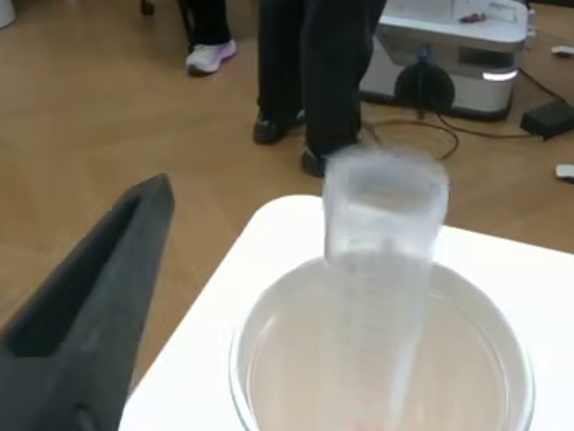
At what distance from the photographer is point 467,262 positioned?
0.279 m

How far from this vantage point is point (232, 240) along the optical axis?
52.99 inches

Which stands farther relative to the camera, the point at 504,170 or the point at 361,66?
the point at 504,170

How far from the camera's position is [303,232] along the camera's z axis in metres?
0.301

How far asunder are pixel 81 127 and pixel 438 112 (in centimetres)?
117.4

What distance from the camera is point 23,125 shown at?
1.784 meters

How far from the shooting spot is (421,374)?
0.534 ft

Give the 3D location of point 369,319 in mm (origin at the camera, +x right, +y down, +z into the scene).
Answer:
(24, 29, 149)

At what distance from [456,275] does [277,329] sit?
5.4 cm

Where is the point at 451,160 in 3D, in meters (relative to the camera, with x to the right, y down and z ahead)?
(0.504, -0.168, 1.579)

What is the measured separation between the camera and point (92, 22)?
2.444 m

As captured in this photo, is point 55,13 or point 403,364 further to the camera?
point 55,13

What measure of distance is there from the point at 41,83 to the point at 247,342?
83.45 inches

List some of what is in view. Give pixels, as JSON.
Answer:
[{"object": "clear tube", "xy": [387, 275]}, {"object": "blue-and-white paper cup", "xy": [382, 398]}]

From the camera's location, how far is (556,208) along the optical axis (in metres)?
1.399

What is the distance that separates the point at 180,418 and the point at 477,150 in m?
1.565

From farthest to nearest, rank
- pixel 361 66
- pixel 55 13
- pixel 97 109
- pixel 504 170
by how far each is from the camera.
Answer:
pixel 55 13 → pixel 97 109 → pixel 504 170 → pixel 361 66

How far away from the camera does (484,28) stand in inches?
64.33
